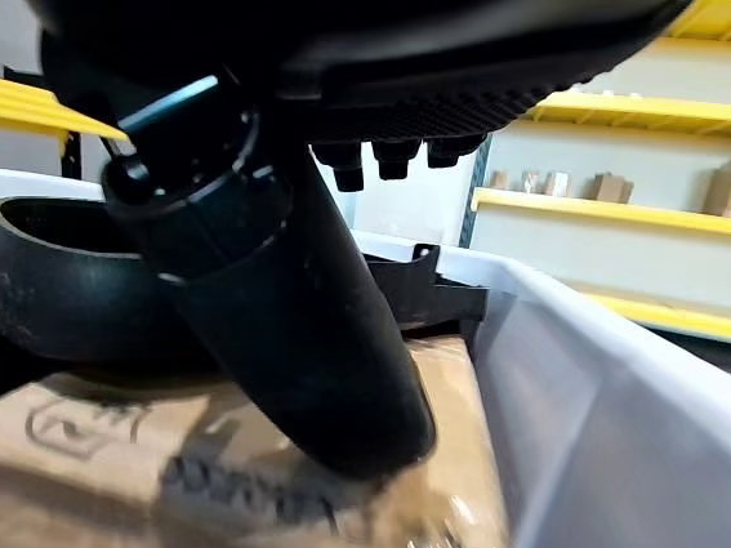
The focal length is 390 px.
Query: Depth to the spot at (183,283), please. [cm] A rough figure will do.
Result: 6cm
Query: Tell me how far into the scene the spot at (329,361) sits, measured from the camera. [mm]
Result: 75mm
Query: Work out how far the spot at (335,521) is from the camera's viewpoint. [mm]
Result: 89mm
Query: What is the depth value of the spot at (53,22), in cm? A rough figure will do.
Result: 5cm
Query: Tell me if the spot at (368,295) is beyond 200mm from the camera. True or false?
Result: False
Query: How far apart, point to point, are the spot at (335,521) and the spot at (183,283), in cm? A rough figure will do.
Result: 6cm
